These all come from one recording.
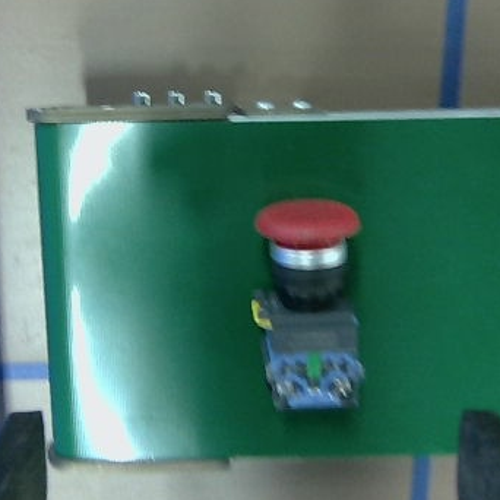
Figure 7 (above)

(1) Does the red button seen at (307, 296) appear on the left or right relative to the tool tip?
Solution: Right
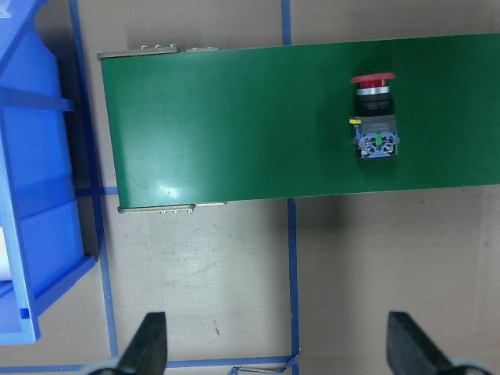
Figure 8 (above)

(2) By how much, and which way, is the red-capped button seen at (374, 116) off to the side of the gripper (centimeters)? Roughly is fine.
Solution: 10 cm right
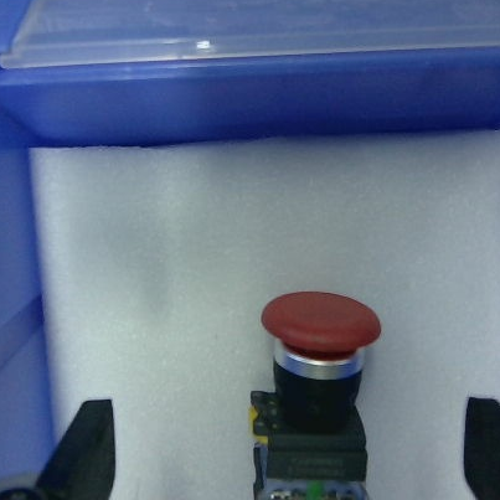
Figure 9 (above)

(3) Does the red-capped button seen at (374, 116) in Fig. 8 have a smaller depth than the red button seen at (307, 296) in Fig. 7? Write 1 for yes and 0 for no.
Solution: 0
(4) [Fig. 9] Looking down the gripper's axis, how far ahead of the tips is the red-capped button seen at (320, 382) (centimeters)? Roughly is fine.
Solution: Around 2 cm
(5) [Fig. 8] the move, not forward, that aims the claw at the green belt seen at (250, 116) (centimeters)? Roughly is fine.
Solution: 2 cm left, 11 cm up
